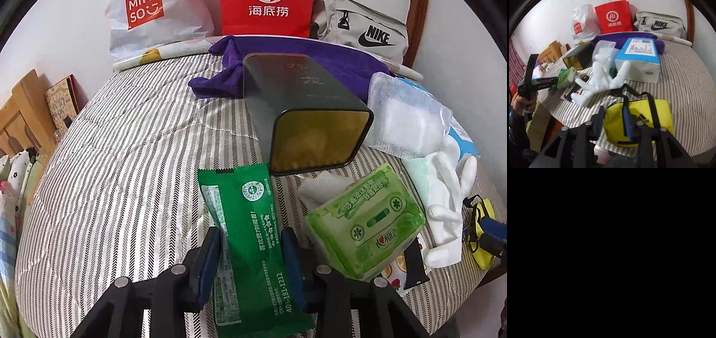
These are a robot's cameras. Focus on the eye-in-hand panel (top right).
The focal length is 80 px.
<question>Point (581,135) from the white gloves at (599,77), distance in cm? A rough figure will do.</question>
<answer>11 centimetres</answer>
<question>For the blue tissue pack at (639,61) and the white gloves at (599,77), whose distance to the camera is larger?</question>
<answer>the white gloves</answer>
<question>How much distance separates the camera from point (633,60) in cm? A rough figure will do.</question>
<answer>14 centimetres</answer>
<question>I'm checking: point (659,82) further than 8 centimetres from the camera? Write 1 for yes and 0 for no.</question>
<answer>1</answer>
